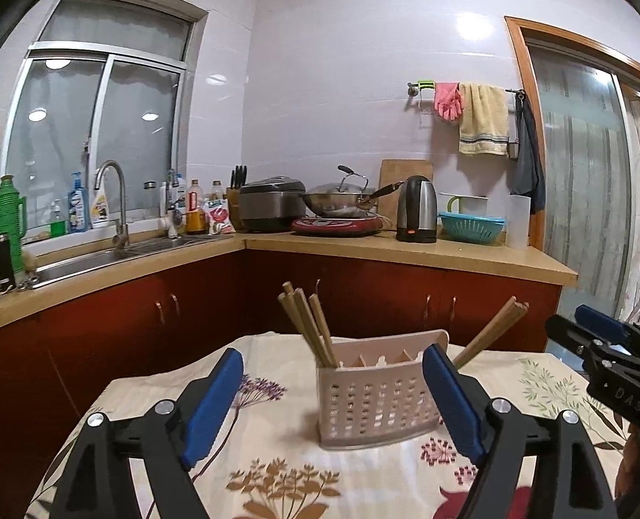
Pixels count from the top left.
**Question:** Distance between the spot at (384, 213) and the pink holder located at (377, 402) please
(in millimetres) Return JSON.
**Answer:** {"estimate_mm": 1070}

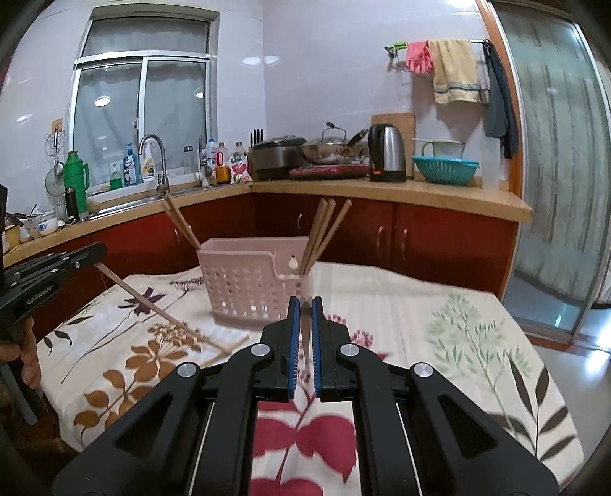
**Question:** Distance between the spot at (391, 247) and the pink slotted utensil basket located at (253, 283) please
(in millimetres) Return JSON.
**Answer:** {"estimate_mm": 500}

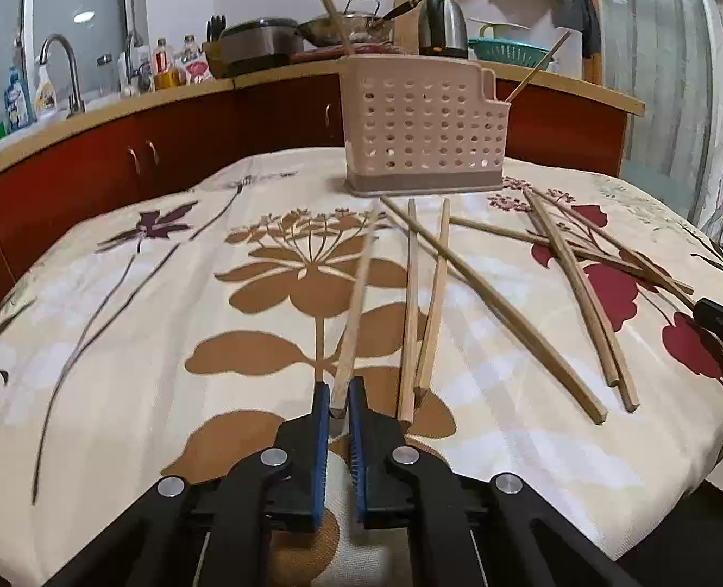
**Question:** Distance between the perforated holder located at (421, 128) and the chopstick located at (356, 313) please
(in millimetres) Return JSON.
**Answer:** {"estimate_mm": 221}

